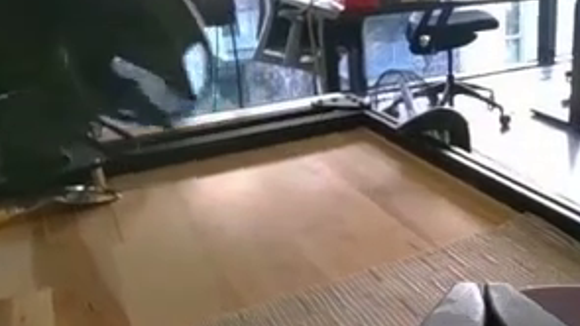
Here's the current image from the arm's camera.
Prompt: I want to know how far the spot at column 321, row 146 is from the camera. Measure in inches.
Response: 30.7 inches

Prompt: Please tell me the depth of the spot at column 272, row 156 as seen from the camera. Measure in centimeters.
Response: 76.7 centimeters

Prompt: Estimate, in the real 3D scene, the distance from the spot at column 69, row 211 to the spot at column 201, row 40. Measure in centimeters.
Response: 29.7 centimeters

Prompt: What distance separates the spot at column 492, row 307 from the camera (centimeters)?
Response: 8.8 centimeters

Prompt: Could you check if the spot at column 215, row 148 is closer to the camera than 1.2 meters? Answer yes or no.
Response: Yes

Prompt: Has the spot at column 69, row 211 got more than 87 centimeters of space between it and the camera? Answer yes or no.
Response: No

